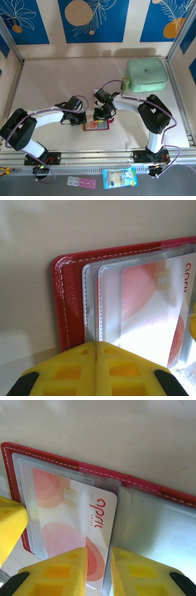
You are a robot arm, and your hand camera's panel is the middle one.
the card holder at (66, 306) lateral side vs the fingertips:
left
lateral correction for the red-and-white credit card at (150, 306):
right
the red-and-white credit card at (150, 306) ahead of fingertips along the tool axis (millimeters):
16
